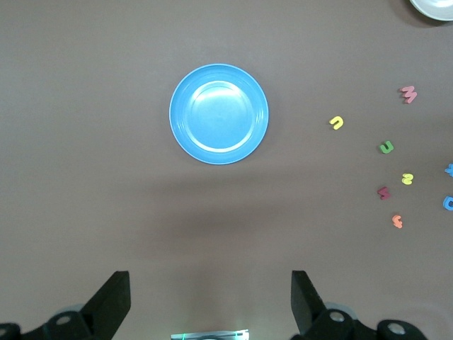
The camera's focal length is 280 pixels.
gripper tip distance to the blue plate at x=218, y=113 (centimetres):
44
